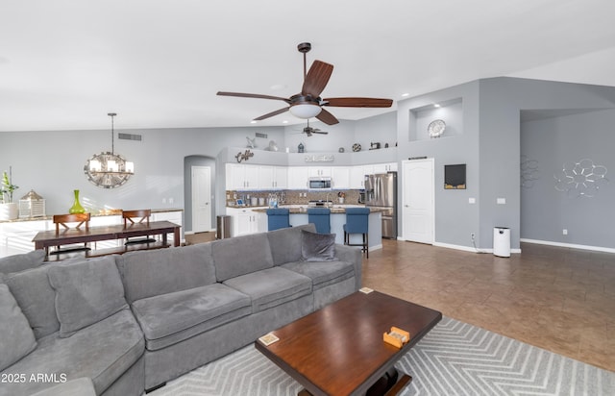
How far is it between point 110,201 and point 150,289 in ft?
20.1

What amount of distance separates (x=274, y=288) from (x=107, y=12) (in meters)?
3.06

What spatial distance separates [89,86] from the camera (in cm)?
425

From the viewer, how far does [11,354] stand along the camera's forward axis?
1.56 meters

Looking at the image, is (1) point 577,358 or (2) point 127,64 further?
(2) point 127,64

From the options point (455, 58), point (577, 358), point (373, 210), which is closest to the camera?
point (577, 358)

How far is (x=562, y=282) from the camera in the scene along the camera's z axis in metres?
4.09

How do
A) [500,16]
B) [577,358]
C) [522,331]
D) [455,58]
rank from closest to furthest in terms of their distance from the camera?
[577,358]
[522,331]
[500,16]
[455,58]

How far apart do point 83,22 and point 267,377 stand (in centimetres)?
367

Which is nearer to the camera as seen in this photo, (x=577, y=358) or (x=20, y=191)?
(x=577, y=358)

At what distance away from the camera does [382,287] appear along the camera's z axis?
3.91 meters

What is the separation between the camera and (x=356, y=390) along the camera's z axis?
1435 millimetres

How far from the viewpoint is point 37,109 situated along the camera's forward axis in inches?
201

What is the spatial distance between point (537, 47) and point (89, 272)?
6.38 m

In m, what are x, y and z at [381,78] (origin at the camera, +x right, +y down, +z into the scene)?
(1.39, -2.23, 5.29)

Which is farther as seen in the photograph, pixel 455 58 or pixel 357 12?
pixel 455 58

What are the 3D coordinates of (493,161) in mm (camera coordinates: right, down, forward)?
(3821, -741, 5840)

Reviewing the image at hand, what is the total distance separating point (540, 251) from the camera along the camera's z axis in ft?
19.5

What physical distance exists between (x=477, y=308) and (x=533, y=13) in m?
3.60

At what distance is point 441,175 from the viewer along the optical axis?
646 cm

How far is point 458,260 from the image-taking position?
530 centimetres

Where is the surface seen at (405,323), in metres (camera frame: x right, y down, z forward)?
(0.72, 0.92, 2.09)

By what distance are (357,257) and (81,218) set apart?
161 inches
